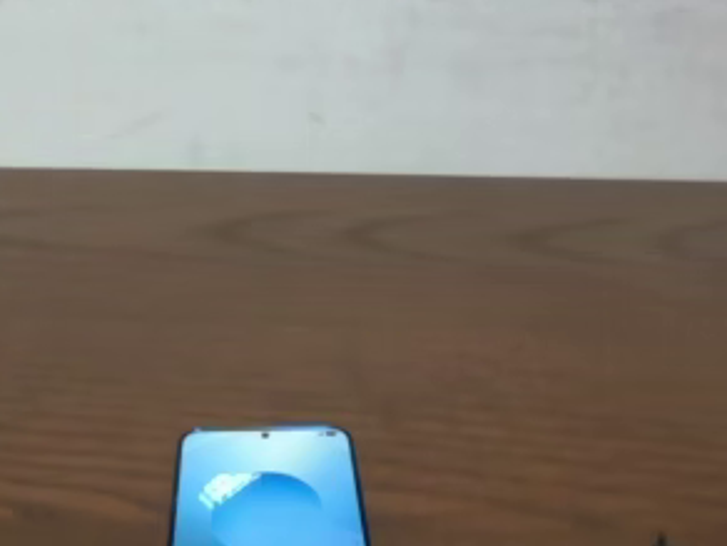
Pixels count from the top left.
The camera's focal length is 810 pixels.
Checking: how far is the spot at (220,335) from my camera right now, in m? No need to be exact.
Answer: 0.42 m
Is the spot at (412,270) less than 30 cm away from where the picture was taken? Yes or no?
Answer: no
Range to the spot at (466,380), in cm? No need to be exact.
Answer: 41 cm
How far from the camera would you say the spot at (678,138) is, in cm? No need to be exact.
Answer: 62 cm
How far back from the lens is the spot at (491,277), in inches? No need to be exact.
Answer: 19 in
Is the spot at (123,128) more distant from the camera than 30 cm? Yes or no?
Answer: yes
